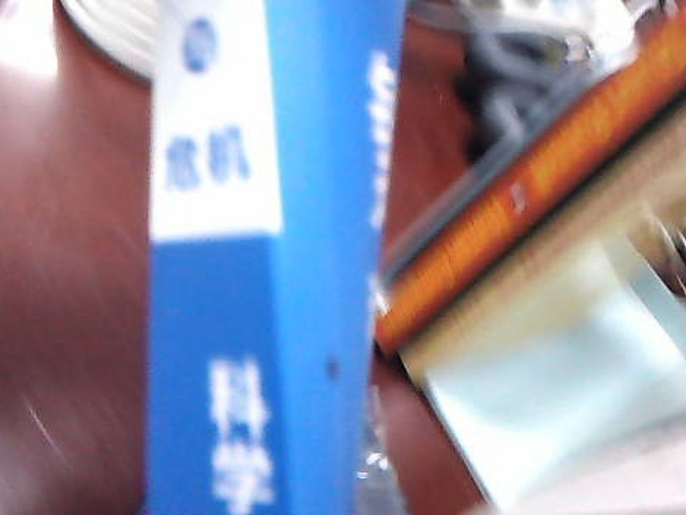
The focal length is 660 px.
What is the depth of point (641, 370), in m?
0.411
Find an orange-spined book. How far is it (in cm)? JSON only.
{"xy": [679, 50], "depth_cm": 21.5}
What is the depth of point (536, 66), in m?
0.517
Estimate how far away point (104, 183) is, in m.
0.325
